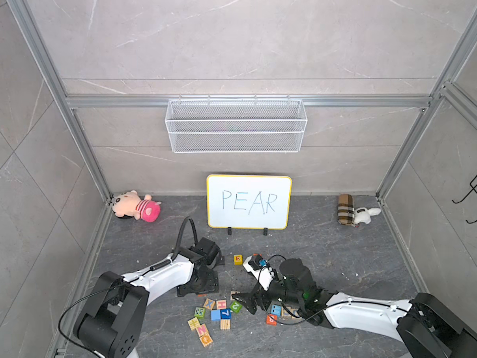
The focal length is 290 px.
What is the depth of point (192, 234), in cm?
86.2
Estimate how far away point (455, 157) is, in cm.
87.6
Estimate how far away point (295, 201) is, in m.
1.222
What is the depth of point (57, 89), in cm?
88.0
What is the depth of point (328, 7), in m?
0.751
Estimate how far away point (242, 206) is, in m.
1.061
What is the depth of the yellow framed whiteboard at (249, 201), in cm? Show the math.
True size ≈ 20.4 cm
Opposite edges: (249, 174), (249, 228)
Size in pixels = 228 - 174 = 54 px
Depth = focal length × true size / size in pixels = 290 × 20.4 / 54 = 109.6 cm
